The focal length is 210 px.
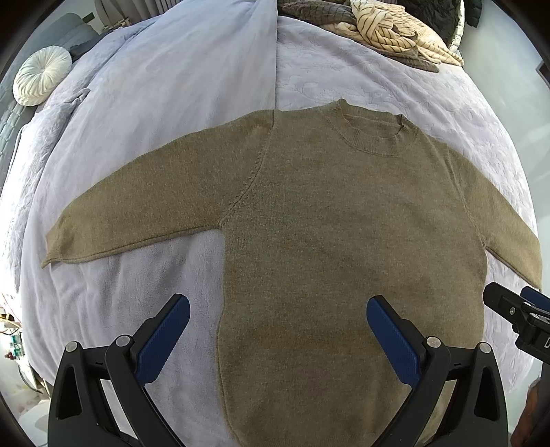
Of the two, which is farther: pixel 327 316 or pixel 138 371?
pixel 327 316

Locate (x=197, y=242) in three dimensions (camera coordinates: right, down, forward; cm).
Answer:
(-9.7, 1.1, 25.1)

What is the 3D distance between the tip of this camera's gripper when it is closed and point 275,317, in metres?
0.108

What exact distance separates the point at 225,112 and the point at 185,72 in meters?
0.166

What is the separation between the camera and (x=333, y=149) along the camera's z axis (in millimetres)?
275

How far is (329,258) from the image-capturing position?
0.790ft

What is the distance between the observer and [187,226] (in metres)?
0.251

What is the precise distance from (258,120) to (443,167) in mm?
318

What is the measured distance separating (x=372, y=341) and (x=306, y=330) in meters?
0.084

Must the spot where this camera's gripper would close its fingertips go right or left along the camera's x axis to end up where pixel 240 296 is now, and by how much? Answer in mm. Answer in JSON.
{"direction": "left", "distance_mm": 40}

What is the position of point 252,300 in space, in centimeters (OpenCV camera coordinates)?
(-2.6, 7.4, 22.8)

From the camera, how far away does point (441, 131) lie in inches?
10.82

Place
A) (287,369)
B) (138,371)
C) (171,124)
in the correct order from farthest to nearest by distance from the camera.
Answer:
1. (171,124)
2. (287,369)
3. (138,371)

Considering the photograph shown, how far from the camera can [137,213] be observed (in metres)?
0.249

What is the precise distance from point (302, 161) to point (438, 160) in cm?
24.3

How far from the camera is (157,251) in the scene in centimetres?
24.3

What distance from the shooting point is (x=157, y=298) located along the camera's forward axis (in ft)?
0.757

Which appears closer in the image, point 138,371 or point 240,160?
point 138,371

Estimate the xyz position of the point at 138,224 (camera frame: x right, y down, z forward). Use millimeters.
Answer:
(-188, -12, 246)

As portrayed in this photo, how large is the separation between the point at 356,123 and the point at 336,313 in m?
0.274

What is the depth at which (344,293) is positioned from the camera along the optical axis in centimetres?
22.9

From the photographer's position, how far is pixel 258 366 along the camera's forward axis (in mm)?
206

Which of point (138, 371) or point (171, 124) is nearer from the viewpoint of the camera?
point (138, 371)

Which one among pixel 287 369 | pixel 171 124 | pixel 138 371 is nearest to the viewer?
pixel 138 371

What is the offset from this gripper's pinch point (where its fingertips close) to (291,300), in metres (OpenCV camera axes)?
(0.017, 0.039, 0.097)

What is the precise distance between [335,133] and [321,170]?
0.230 ft

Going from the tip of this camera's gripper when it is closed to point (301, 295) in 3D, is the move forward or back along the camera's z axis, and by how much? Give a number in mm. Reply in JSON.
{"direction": "forward", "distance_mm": 98}
